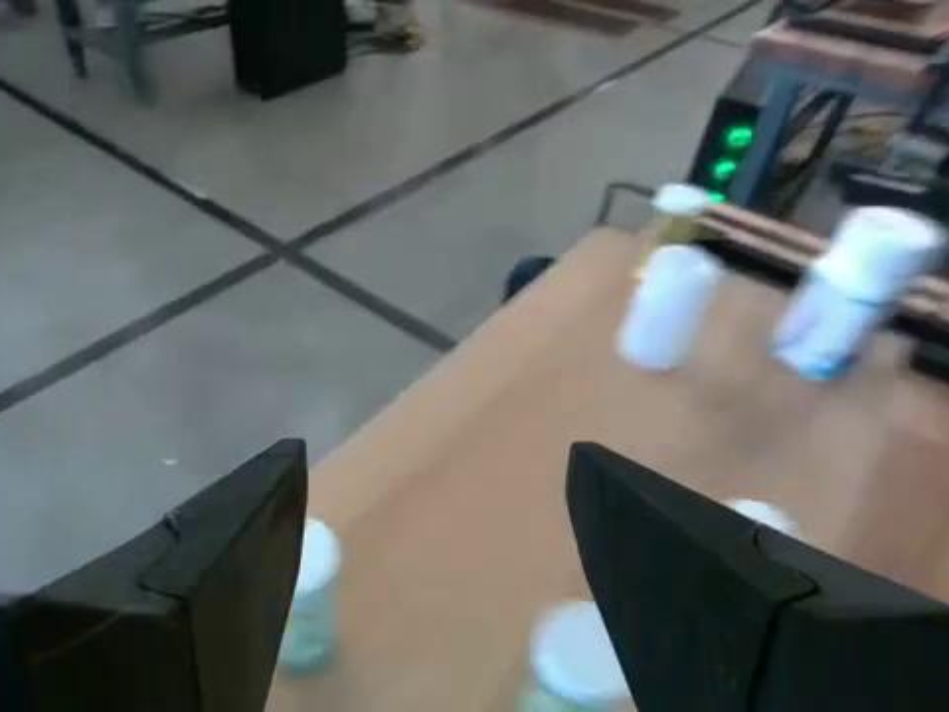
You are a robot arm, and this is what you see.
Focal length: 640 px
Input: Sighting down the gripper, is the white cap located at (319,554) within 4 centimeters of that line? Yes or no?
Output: no
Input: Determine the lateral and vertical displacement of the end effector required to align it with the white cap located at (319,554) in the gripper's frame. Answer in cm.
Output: 3.2 centimeters left, then 6.3 centimeters down
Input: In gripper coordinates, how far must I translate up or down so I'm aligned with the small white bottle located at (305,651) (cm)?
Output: 11.0 centimeters down
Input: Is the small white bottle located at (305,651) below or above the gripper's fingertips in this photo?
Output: below
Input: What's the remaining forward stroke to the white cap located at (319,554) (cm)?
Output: approximately 6.2 centimeters
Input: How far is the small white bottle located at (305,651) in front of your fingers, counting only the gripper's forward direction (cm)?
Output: approximately 7.3 centimeters
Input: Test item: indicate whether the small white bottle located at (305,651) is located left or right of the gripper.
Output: left
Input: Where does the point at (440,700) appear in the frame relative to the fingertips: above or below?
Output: below
